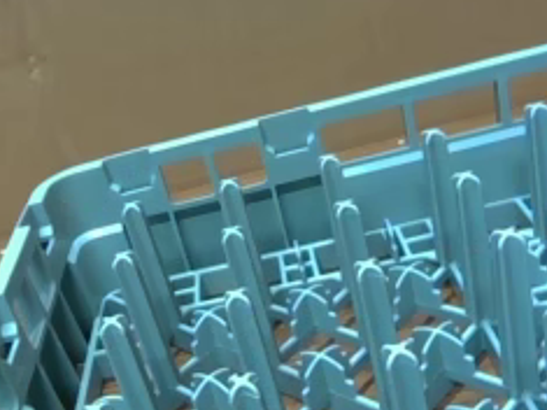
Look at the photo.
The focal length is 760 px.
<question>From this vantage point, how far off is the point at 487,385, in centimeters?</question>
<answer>The point at 487,385 lies at roughly 36 centimeters from the camera.</answer>
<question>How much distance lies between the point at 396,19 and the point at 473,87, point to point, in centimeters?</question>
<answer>In the real scene, the point at 396,19 and the point at 473,87 are separated by 17 centimeters, point to point.</answer>
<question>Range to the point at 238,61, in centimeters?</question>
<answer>Relative to the camera, the point at 238,61 sits at a depth of 59 centimeters.</answer>
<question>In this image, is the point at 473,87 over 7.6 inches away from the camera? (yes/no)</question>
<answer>yes</answer>
